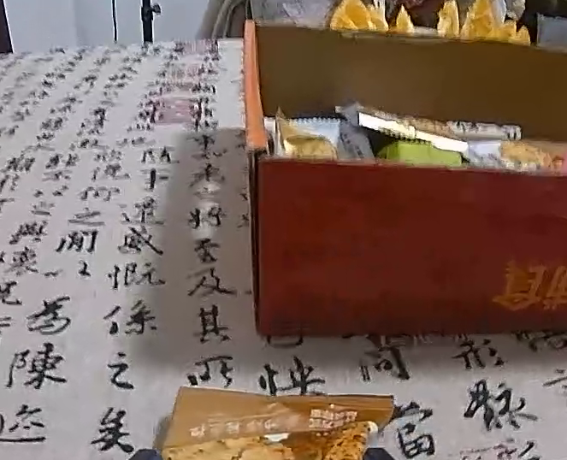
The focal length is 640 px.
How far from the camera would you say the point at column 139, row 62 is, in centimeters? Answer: 57.3 cm
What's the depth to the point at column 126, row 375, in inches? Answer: 8.2 in
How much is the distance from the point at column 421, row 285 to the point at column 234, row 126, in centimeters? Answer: 23.7 cm
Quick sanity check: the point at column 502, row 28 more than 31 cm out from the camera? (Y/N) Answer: Y
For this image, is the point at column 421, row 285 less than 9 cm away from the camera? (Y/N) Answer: N
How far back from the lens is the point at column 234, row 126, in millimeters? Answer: 423 mm
